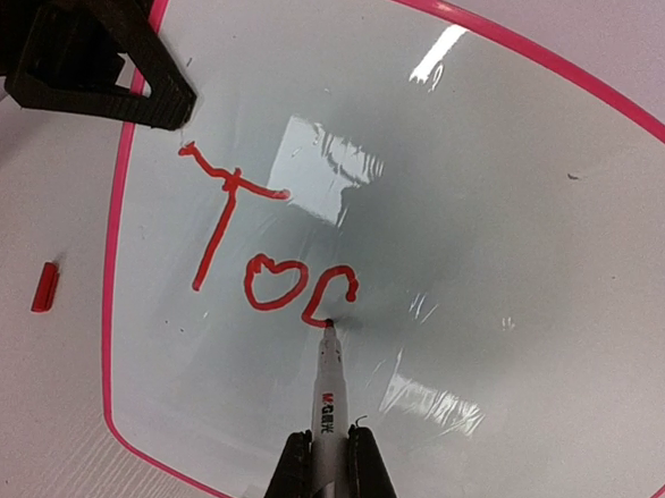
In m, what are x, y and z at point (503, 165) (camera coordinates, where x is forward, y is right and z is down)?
(0.130, 0.062, -0.030)

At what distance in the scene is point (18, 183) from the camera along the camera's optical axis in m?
0.298

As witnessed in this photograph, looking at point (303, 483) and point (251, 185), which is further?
point (251, 185)

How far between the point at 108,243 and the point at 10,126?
33.1 centimetres

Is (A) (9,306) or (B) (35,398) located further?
(A) (9,306)

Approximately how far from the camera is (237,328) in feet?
0.552

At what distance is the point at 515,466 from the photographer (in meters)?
0.167

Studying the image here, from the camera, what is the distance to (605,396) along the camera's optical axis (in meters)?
0.149

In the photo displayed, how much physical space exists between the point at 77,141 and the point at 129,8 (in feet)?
0.902

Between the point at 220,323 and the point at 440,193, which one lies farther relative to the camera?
the point at 220,323

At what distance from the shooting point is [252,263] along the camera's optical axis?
0.158 m

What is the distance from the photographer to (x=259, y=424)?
0.600 ft

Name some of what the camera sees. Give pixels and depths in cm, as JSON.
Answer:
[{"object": "white marker", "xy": [328, 402], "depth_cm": 10.1}]

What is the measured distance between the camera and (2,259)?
0.870 feet

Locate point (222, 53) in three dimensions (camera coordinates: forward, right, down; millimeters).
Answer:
(133, -42, -75)

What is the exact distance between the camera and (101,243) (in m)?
0.288

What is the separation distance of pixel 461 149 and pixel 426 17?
4.9cm

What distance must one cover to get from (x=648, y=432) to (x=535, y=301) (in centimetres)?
12.6
